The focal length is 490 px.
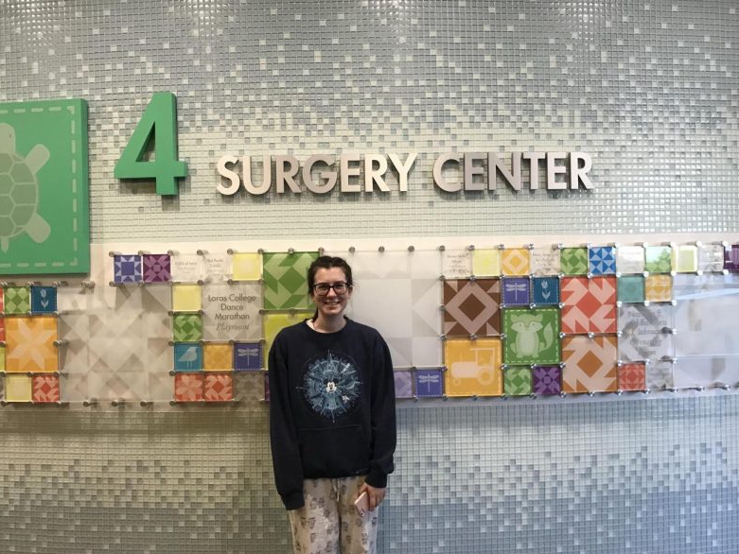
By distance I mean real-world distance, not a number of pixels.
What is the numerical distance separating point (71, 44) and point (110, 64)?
218 mm

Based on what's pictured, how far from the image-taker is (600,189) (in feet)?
7.55

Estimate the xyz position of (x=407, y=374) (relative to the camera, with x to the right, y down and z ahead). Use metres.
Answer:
(0.17, 0.45, 2.25)

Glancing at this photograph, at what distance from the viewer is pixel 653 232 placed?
2.32 metres

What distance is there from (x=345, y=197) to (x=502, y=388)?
1.14 m

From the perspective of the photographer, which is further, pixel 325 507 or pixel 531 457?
pixel 531 457

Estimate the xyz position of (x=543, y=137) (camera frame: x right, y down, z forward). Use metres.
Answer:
(0.82, -0.65, 2.29)

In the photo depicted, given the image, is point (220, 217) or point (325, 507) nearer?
point (325, 507)

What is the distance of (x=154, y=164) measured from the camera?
89.1 inches

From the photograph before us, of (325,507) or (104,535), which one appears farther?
(104,535)

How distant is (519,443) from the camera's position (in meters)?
2.30

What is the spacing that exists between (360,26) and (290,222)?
964 mm

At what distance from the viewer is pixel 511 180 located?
7.41 ft

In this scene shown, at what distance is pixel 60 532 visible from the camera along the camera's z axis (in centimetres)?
236

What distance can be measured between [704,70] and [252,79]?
215cm

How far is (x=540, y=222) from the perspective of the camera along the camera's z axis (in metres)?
2.29

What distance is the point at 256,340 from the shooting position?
2.25 metres

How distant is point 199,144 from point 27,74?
89 cm

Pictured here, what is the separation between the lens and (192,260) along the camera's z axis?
89.8 inches

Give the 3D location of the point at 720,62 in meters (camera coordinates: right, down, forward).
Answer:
(1.69, -1.03, 2.33)

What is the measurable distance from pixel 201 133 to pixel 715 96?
8.04ft
